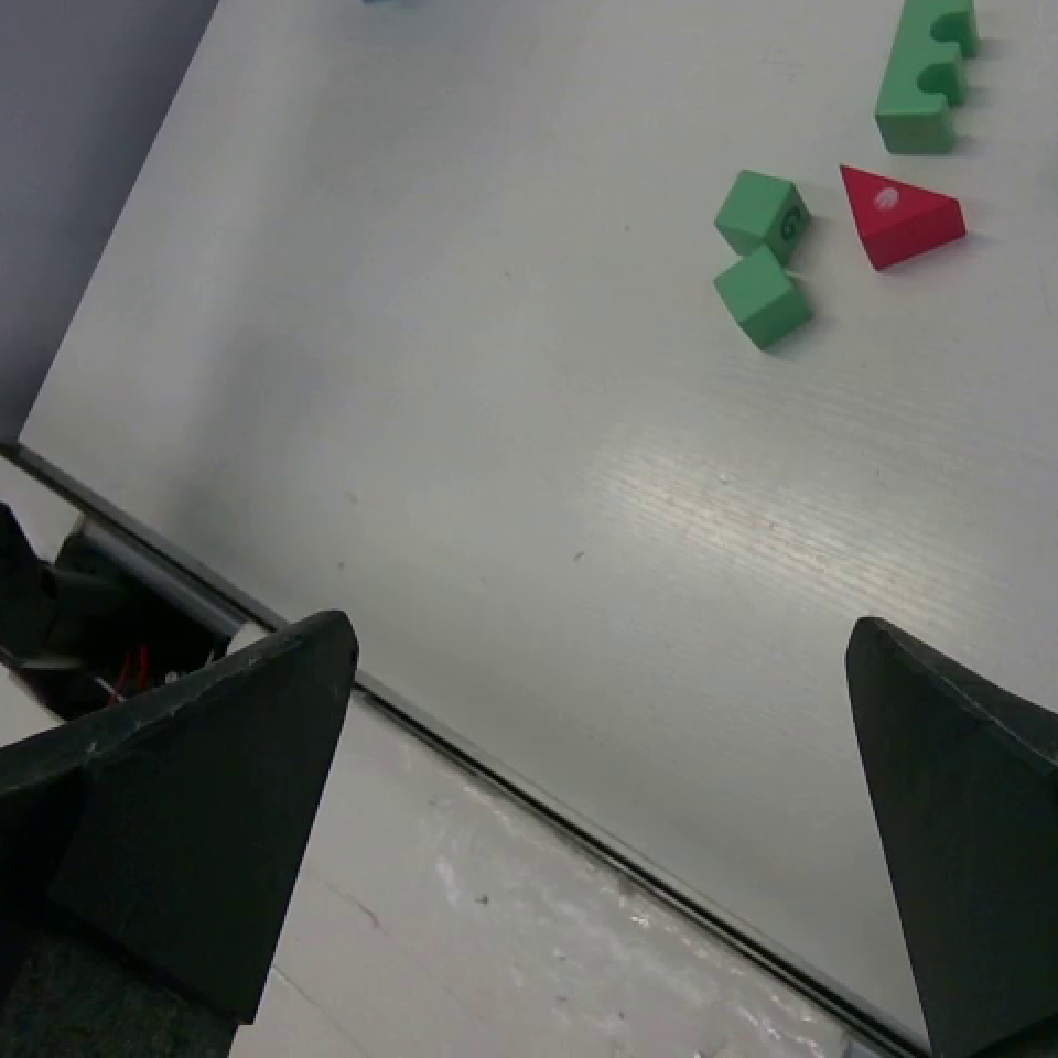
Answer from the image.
Panning which way, right or left, would be sensible if you want the G-marked green cube seen at column 765, row 210 centred in the shot?
right
To fix the centring error on the G-marked green cube seen at column 765, row 210, should the camera be rotated right or left?
right
